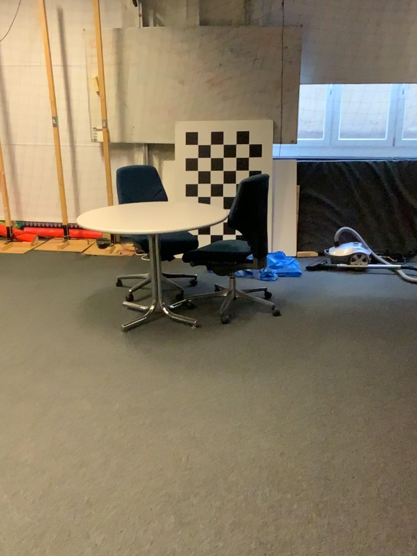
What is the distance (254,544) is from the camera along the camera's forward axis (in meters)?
2.04

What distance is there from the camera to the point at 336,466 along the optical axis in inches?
97.9

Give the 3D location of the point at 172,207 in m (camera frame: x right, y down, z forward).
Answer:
(-0.24, -0.48, 4.11)

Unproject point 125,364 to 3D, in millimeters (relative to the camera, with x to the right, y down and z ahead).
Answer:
(-482, 499, 3449)

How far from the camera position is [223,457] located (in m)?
2.56

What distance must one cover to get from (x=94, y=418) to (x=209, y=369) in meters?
0.76

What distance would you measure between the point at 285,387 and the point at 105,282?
7.23 ft

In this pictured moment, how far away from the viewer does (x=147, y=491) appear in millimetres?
2336

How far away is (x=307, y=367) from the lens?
340cm

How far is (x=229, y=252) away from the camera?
430cm

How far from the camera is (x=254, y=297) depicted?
4.55 m

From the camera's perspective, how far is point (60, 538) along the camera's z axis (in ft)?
6.80

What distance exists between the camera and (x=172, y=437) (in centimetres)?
271

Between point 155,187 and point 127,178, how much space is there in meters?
0.23

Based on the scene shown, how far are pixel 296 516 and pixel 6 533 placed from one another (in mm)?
1045

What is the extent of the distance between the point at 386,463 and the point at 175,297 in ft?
7.76

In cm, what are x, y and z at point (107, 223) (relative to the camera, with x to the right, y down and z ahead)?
(-64, -34, 382)
